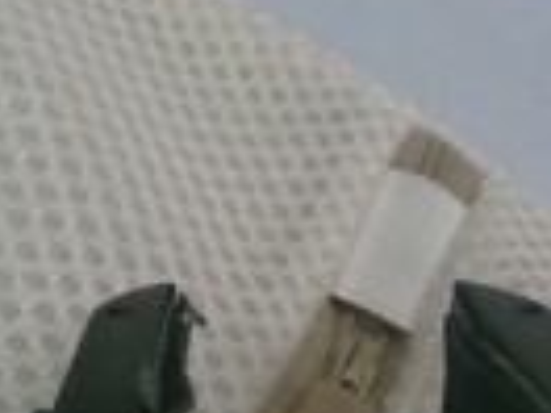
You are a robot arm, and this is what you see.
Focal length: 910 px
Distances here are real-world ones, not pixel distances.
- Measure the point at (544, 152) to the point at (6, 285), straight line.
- 0.098 m
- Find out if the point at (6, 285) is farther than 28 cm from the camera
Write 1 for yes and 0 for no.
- 0
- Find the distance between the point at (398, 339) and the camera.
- Estimated at 0.127 m.
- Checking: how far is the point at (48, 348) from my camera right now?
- 0.111 m or so.
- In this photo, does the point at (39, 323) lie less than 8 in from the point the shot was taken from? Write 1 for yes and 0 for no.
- 1
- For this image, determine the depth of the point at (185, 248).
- Around 0.125 m.
